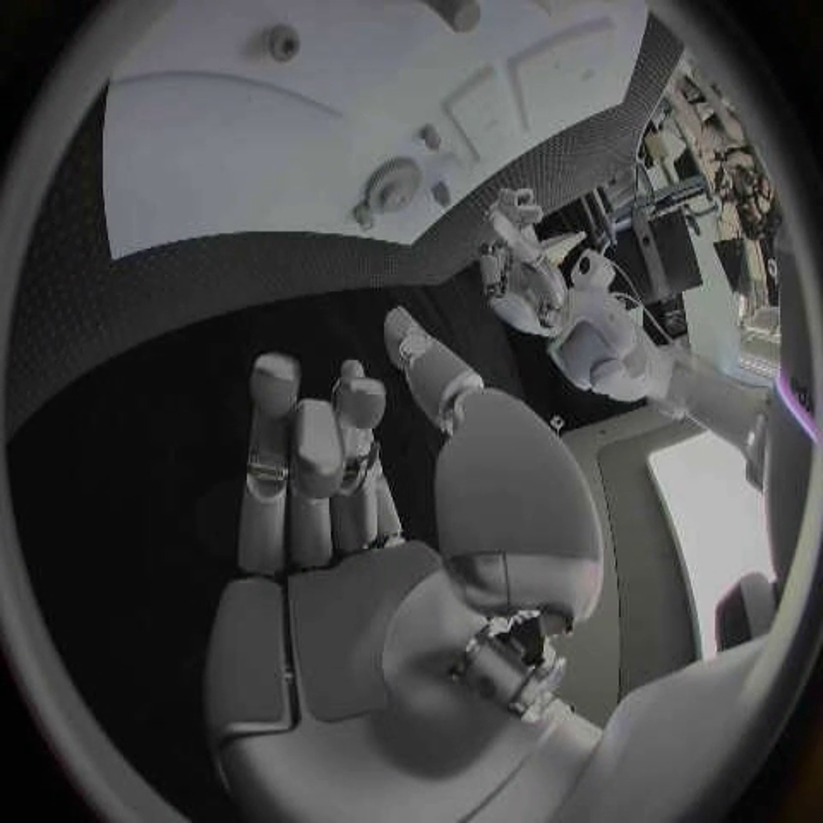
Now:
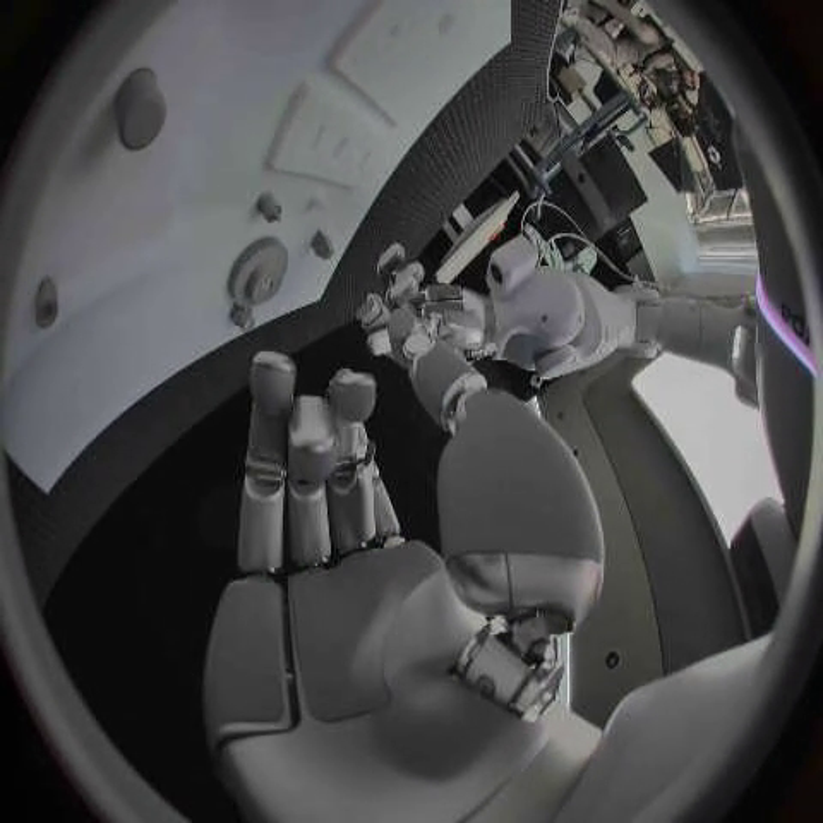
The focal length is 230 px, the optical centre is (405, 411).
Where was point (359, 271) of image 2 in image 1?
[447, 237]
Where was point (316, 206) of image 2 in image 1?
[453, 158]
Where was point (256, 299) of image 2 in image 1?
[386, 205]
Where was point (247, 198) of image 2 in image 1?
[417, 121]
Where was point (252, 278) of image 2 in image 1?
[390, 187]
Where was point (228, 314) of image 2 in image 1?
[353, 208]
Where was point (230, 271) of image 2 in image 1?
[377, 169]
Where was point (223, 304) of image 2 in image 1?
[357, 194]
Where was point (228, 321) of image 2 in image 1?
[350, 214]
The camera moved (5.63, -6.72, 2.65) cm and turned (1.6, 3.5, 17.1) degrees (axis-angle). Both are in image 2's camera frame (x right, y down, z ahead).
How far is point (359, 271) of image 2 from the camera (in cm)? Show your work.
In image 1: (447, 237)
Lens distortion: too large to triangulate
Depth ≈ 39.0 cm
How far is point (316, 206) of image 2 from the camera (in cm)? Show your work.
In image 1: (453, 158)
Lens distortion: too large to triangulate
Depth ≈ 17.3 cm
